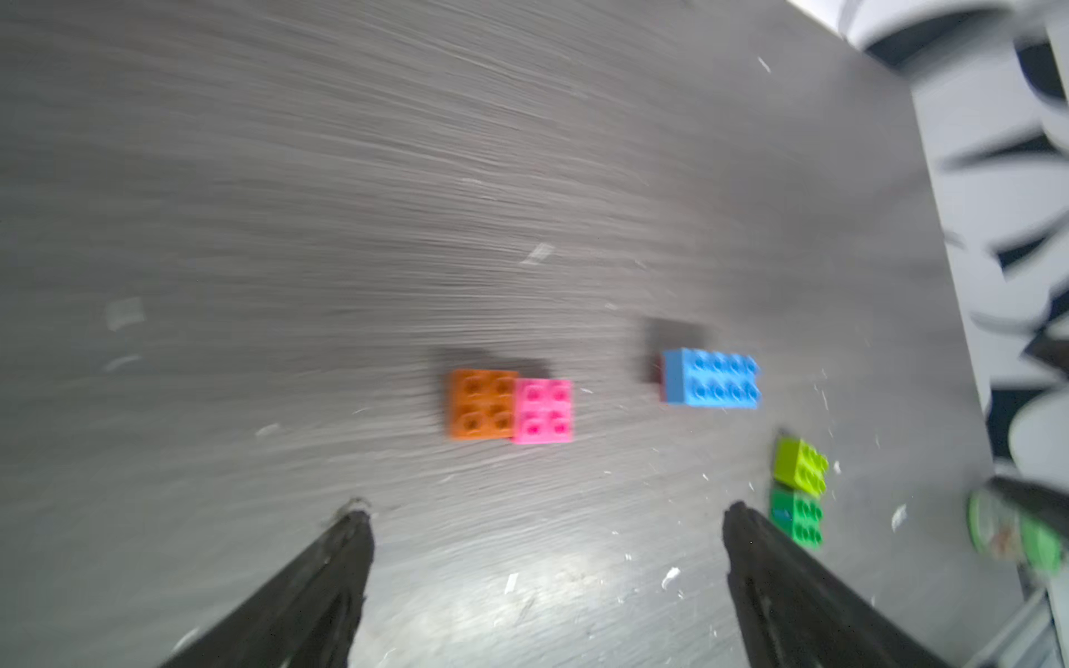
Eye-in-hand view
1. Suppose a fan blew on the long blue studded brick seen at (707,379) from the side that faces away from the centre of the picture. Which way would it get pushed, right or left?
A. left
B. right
A
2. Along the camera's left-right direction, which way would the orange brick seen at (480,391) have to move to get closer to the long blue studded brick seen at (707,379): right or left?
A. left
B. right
B
